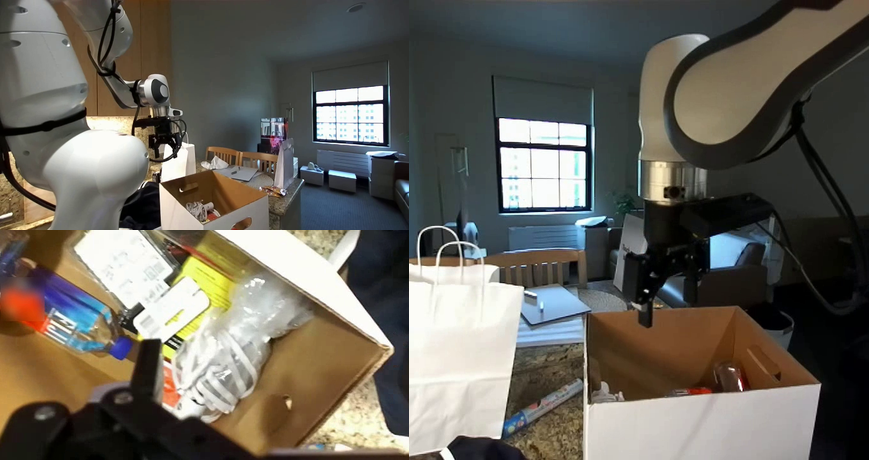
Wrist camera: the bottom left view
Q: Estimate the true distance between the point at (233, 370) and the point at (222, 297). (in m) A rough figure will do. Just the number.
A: 0.09
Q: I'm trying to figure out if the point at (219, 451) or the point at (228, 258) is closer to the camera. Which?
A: point at (219, 451)
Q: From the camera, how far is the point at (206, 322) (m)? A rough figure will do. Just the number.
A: 0.51
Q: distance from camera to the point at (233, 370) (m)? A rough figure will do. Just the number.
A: 0.49
